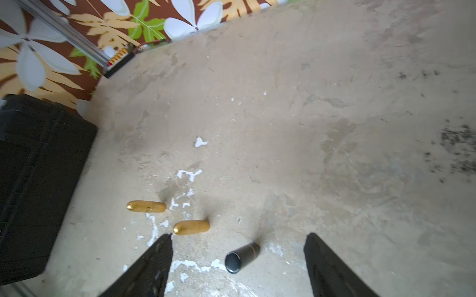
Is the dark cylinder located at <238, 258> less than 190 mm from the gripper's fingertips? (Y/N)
Y.
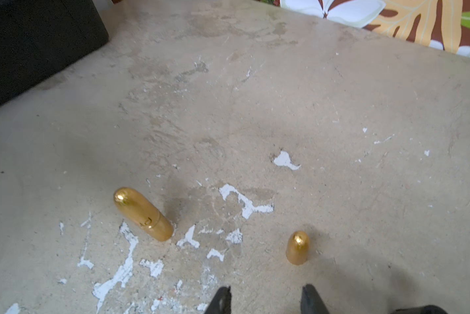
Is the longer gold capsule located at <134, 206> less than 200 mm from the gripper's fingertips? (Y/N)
Y.
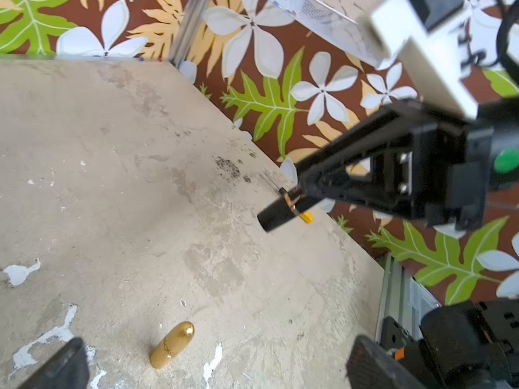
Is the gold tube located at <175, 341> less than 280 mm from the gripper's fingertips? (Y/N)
Y.
